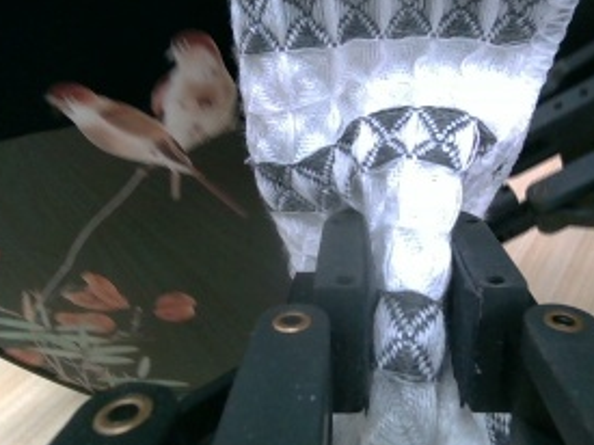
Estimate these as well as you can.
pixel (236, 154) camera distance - 5.6 inches.
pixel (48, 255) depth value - 6.7 inches.
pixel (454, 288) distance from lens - 3.0 inches.
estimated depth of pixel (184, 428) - 2.4 inches.
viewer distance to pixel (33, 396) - 10.1 inches.
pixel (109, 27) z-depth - 4.5 inches.
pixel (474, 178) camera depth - 3.4 inches.
